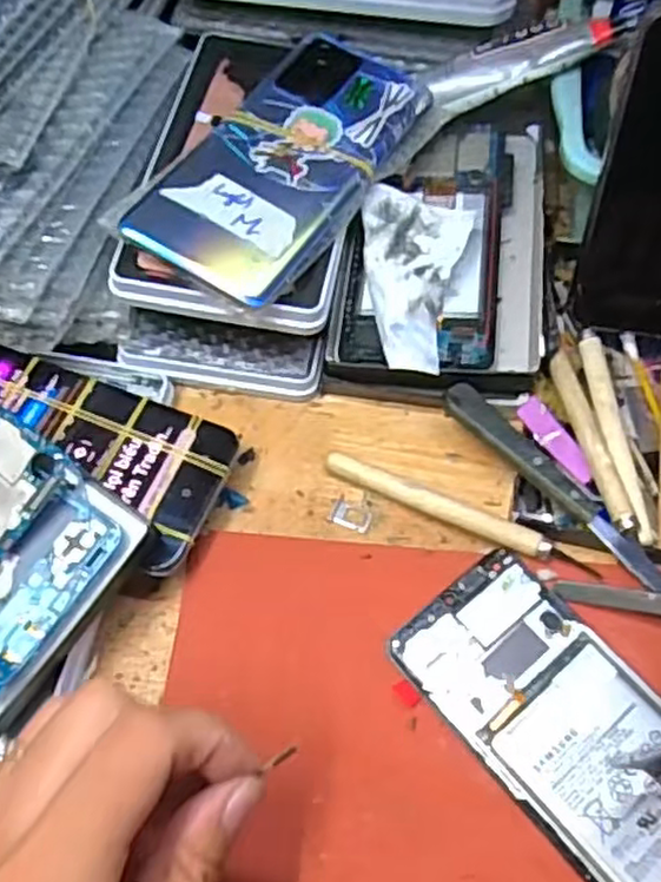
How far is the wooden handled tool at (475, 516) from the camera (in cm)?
36.2
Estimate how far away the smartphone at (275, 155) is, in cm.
37.6
